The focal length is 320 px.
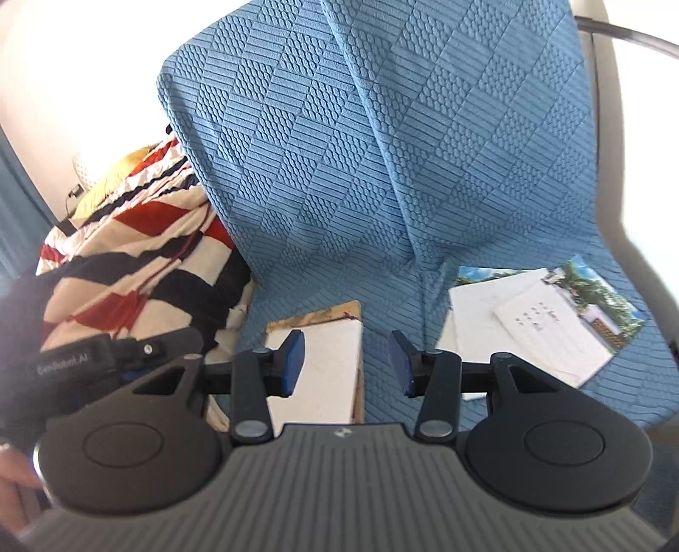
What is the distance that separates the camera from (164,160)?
1.061m

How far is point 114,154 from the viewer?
1.372 m

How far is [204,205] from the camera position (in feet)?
2.138

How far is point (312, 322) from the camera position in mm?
533

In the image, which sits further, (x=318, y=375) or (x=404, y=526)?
(x=318, y=375)

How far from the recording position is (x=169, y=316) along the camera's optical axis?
47.8cm

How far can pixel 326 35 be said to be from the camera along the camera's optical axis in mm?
365

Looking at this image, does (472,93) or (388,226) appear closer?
(472,93)

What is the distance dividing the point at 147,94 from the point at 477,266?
1588 mm

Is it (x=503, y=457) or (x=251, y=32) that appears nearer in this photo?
(x=503, y=457)

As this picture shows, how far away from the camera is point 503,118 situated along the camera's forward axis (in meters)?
0.378

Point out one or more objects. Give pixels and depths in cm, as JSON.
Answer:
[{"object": "blue cover", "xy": [382, 170], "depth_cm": 48.7}]

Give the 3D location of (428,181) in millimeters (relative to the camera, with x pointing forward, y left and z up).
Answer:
(453, -124, 136)

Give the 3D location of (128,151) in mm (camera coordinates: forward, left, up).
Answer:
(1346, 1196, 657)

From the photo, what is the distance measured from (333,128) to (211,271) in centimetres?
35.9

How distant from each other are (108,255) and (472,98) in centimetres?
72.9

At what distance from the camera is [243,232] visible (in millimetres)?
600

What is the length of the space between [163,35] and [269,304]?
1.296 meters
